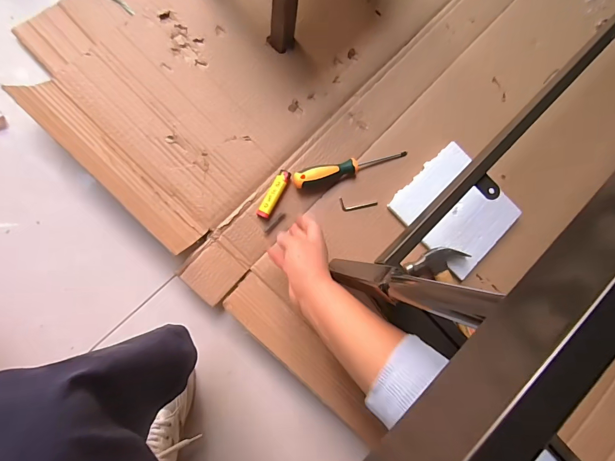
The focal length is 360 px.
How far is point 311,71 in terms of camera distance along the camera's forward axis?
0.575 m

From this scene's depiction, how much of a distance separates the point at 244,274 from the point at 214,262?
49mm

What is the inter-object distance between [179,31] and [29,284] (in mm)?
433

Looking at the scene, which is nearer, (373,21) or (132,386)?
(132,386)

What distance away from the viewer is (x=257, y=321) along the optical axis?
20.58 inches

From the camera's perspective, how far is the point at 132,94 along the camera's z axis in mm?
524

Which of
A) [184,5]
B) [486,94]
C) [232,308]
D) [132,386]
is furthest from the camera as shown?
[486,94]

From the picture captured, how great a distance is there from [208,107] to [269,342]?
1.194ft

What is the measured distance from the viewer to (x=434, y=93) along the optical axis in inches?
24.15

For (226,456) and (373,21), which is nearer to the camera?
(226,456)

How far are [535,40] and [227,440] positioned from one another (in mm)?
860

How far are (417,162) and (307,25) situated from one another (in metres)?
0.286

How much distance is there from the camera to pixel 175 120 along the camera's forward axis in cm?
53.2

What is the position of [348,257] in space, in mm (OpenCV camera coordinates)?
(64, 42, 558)

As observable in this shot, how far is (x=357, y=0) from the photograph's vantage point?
595 mm

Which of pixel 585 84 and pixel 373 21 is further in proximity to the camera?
pixel 585 84

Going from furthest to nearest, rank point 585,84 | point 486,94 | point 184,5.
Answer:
point 585,84 → point 486,94 → point 184,5

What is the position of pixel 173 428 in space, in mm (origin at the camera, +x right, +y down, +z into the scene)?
(-177, 261, 472)

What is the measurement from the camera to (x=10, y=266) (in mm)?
511

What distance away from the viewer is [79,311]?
1.697ft

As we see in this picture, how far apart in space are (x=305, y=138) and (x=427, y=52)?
10.54 inches

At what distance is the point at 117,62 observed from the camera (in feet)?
1.726

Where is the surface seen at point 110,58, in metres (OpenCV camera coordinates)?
(-0.289, -0.252, 0.524)
